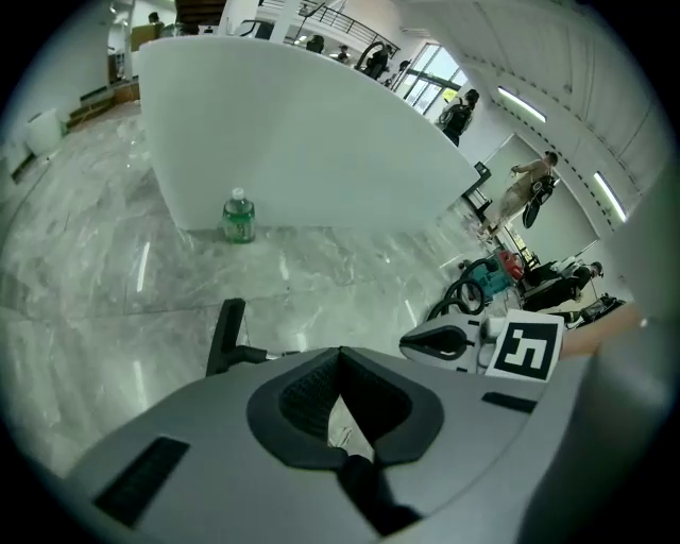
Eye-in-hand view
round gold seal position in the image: not visible
curved white counter in view: true
